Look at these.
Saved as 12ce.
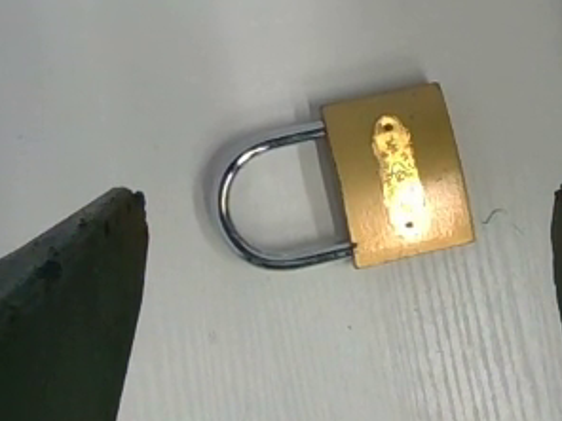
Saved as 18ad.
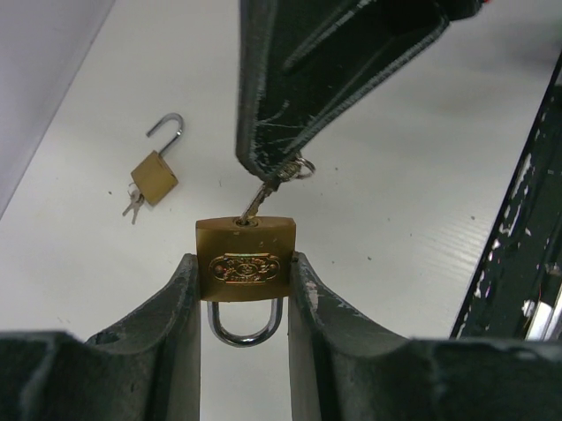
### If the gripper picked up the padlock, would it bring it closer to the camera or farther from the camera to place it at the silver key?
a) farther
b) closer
a

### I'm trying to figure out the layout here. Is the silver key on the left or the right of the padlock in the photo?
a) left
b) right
a

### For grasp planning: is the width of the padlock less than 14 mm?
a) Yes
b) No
b

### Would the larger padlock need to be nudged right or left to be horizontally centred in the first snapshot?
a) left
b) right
a

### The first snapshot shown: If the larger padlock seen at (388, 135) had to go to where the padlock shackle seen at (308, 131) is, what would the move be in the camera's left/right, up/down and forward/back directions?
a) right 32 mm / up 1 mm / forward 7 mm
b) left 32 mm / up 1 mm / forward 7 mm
b

